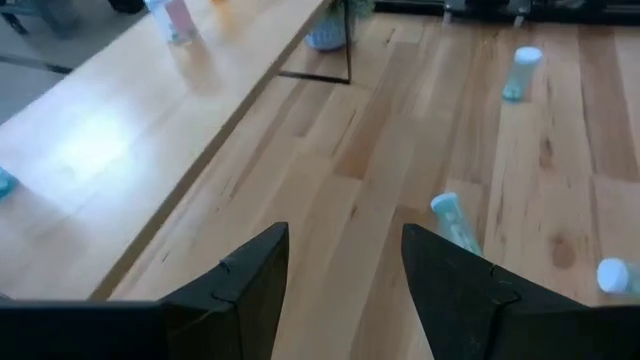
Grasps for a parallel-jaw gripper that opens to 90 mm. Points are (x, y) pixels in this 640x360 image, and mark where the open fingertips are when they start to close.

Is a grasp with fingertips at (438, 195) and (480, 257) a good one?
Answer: Yes

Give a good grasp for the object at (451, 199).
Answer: [[423, 222], [466, 202]]

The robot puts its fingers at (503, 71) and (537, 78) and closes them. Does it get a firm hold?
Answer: Yes

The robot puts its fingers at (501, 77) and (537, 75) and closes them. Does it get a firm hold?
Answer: Yes

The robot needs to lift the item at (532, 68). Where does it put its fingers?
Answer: [[498, 72], [540, 80]]

